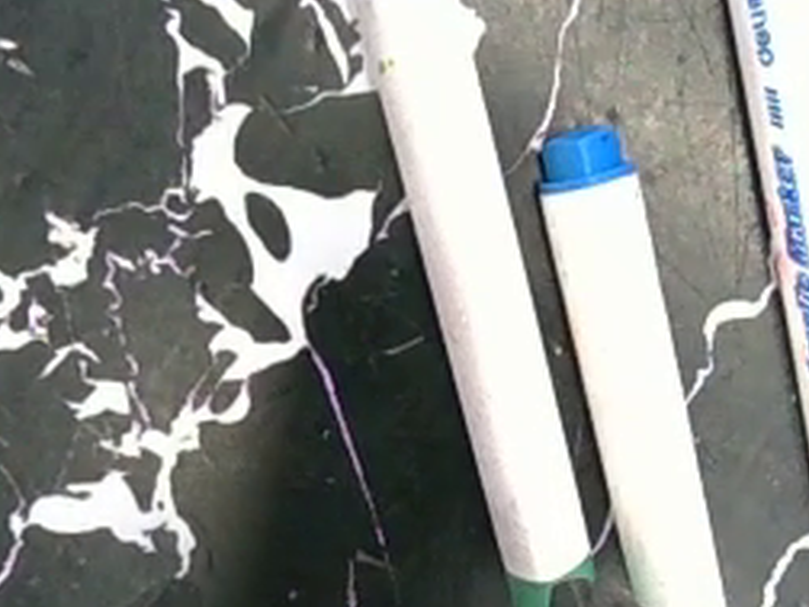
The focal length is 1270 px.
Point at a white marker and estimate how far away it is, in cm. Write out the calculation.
Pixel: (592, 207)
Opposite edges: (590, 420), (681, 401)
Size in the image = sqrt((681 - 590)^2 + (420 - 401)^2) = 93 px
Actual size ≈ 1.3 cm
Distance from the camera = focal length * actual size / size in the image = 1270 * 1.3 / 93 = 17.8 cm
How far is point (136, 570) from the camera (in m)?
0.19
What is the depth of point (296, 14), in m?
0.17
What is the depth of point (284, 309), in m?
0.18
